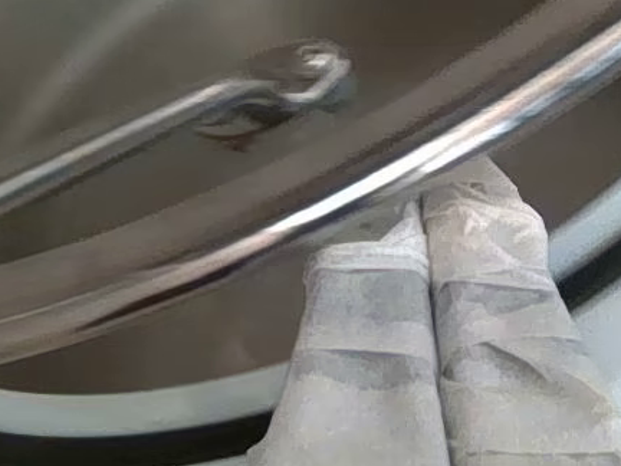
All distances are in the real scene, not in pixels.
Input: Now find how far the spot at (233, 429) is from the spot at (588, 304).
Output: 2.5 in
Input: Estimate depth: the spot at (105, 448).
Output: 6.5 in
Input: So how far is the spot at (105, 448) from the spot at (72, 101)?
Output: 9.9 in
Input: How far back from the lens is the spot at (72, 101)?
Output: 15.4 in
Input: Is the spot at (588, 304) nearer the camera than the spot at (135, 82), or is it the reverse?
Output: The spot at (588, 304)
